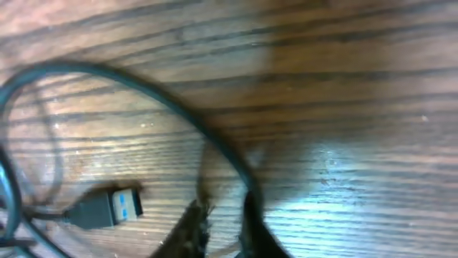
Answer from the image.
**Question:** Are the gripper and the USB plug @ x=107, y=206 aligned to within 4 centimetres? Write 1 for yes and 0 for no.
**Answer:** 0

**Question:** please estimate depth for the USB plug @ x=107, y=206
I need it in centimetres. Answer in a sentence.
**Answer:** I'd estimate 9.8 centimetres.

